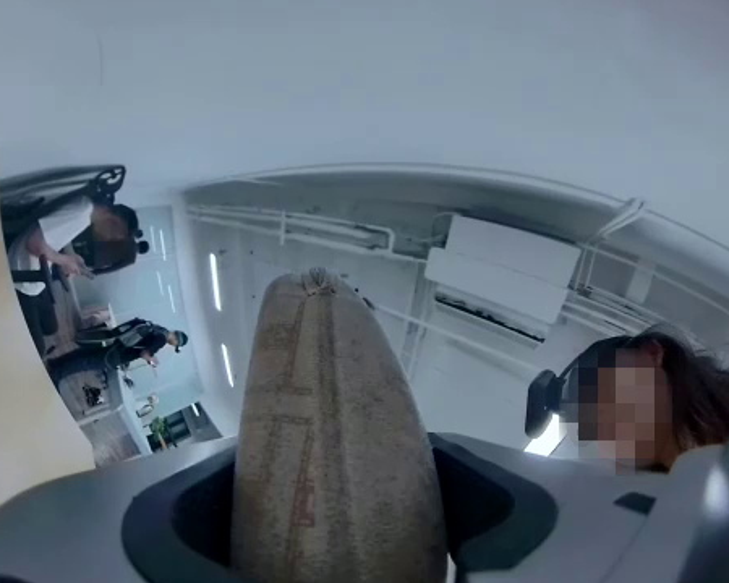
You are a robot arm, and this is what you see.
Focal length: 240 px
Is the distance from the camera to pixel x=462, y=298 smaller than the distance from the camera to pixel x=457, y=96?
no

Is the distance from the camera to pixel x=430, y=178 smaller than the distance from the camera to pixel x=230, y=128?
no

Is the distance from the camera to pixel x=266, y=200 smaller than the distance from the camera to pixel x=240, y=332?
yes

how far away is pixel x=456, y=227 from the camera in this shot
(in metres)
The depth is 1.68 meters.

